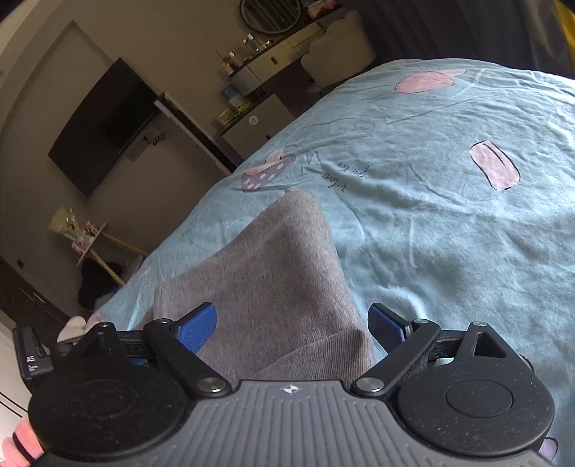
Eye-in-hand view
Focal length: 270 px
Q1. Which is the closer of the two, the spot at pixel column 162, row 332 or the spot at pixel column 249, row 174?
A1. spot at pixel column 162, row 332

Q2. How much distance separates the camera from the spot at pixel column 316, row 190? Answer in meters.
A2. 0.377

Q3. Is the spot at pixel column 495, row 335 farther from the camera than the spot at pixel column 507, row 270, or is it the other way around?
A3. spot at pixel column 507, row 270

Q4. Please tell me the depth of the spot at pixel column 102, row 203 as seen from the camera. Answer in meters.
A4. 1.738

Q5. How far does the camera sit from the spot at pixel column 293, row 227? Answer in meters.
A5. 0.255

